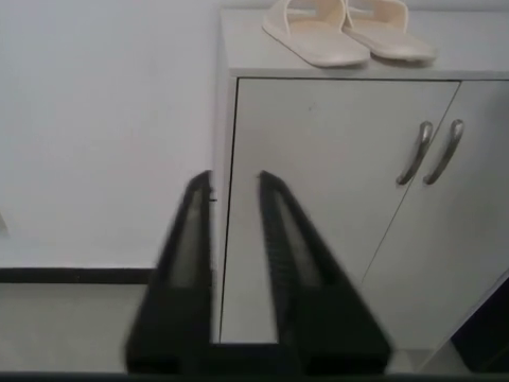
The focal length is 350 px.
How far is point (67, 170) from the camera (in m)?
0.85
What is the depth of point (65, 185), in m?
0.88
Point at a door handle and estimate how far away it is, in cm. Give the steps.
Position in the image: (424, 139)
Edges: (403, 184), (430, 123)
Size in pixels = √((430 - 403)² + (184 - 123)²) = 67 px
True size ≈ 9.5 cm
Distance from the camera = focal length · true size / size in pixels = 350 · 9.5 / 67 = 49.6 cm
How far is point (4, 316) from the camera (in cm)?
103.0
